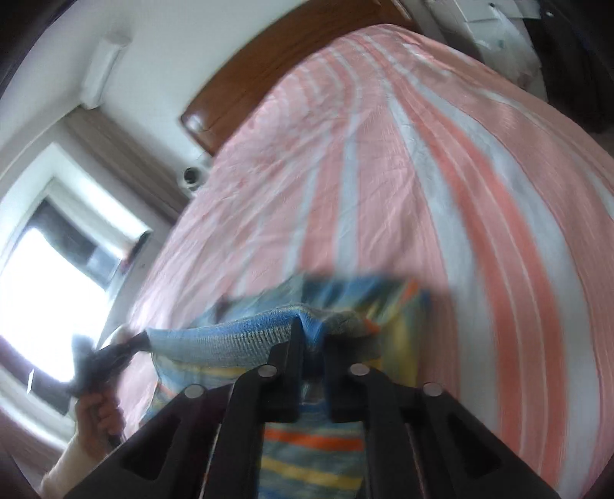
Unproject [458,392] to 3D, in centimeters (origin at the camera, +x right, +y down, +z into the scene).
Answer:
(10.2, 9.0, 11.7)

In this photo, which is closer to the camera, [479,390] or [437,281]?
[479,390]

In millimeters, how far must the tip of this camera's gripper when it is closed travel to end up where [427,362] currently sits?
96

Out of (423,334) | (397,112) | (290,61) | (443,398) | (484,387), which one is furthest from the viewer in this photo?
(290,61)

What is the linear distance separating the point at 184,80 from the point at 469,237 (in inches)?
90.97

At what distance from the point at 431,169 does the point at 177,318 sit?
568mm

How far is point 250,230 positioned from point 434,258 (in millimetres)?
382

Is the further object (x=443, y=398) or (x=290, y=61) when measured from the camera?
(x=290, y=61)

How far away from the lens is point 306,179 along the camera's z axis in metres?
0.460

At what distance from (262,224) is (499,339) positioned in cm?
43.2

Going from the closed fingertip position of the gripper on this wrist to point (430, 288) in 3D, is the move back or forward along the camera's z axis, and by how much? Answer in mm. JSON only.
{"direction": "forward", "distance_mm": 45}

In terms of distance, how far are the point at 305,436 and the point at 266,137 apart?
1.242 m

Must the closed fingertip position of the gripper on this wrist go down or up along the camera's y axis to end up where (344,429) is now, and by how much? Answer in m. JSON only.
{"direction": "down", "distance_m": 0.094}

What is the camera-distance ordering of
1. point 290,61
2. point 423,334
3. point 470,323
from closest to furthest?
point 470,323 → point 423,334 → point 290,61

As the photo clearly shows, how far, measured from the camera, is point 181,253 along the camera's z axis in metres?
0.778

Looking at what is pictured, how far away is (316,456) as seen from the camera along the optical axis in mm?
141

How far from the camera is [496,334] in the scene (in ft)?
0.390

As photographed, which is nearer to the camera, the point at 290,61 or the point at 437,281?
the point at 437,281

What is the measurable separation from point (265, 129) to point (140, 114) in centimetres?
167.1

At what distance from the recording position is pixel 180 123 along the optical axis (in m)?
1.651

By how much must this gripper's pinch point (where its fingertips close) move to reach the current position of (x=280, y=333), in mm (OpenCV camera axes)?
(-17, 6, 1)

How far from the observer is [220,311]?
1.212 ft

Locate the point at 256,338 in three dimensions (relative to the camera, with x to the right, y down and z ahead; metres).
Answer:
(-0.033, 0.050, 0.141)

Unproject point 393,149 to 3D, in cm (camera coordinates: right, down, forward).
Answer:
(13.1, -17.0, 32.1)

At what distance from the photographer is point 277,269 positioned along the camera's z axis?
335 millimetres

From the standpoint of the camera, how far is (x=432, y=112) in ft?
1.016

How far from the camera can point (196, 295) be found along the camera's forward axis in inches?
18.72
